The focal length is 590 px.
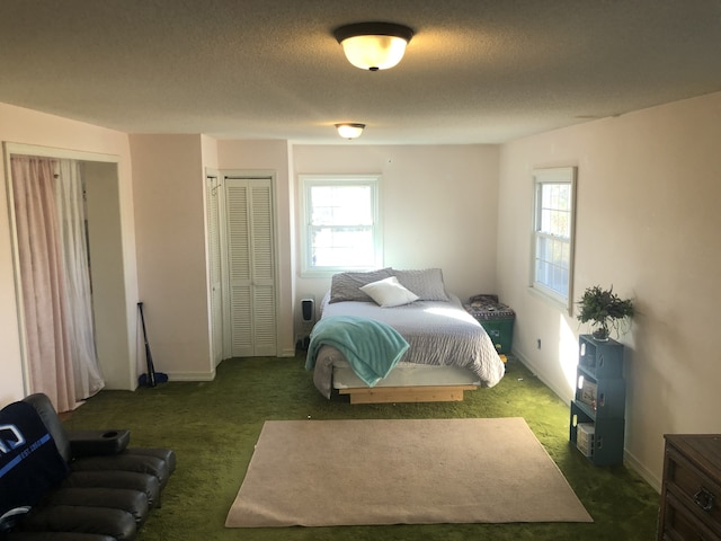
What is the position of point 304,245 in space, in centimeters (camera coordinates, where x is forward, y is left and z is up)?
(703, 67, 30)

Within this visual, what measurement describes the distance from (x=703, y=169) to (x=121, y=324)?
4.71m

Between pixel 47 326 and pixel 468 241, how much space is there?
15.1ft

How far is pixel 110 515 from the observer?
2795 mm

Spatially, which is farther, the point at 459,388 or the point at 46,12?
the point at 459,388

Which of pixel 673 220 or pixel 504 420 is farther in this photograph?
pixel 504 420

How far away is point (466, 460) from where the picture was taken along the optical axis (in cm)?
405

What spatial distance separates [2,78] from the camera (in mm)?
2682

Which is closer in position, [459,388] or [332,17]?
[332,17]

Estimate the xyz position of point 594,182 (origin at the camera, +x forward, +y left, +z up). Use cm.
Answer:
(452, -180, 68)

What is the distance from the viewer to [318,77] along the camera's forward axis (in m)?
2.65

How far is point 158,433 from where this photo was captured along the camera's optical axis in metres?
4.52

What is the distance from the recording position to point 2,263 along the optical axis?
341 cm

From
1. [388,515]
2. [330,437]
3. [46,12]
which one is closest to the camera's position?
[46,12]

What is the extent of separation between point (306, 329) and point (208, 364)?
1431mm

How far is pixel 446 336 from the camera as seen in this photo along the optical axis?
5.00m

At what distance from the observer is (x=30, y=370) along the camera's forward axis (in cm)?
430

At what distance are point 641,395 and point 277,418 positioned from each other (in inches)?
108

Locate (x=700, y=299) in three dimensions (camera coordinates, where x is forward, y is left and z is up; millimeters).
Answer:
(3254, -1882, -159)

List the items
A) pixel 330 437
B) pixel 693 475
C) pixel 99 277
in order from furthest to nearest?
pixel 99 277, pixel 330 437, pixel 693 475

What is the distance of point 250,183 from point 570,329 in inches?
137

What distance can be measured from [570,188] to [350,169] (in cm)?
280

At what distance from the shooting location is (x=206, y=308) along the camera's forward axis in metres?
5.71
